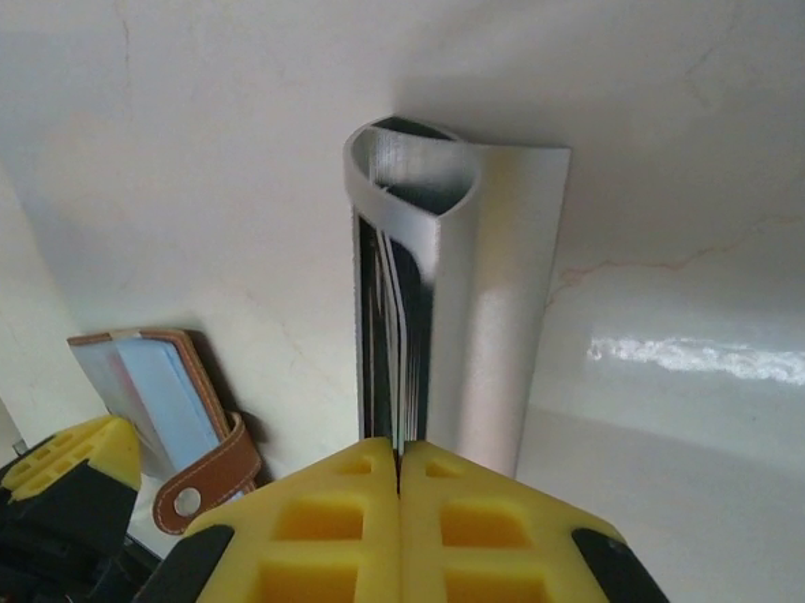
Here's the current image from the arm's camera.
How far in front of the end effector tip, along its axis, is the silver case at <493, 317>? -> 1.5 inches
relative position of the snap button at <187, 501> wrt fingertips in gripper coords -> left: 3.2 inches, down: 3.8 inches, forward: 2.9 inches
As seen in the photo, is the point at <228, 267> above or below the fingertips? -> above
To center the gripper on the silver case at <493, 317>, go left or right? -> right
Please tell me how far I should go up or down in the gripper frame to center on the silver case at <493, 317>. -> up: 0.3 inches
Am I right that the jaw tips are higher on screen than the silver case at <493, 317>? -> no
